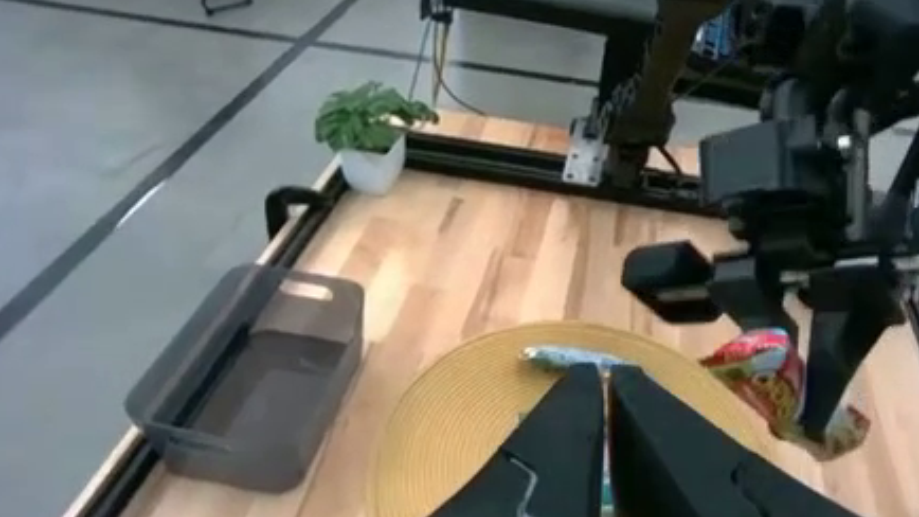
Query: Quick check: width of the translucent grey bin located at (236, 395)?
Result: 15.6 cm.
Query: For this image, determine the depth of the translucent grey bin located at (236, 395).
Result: 61.3 cm.
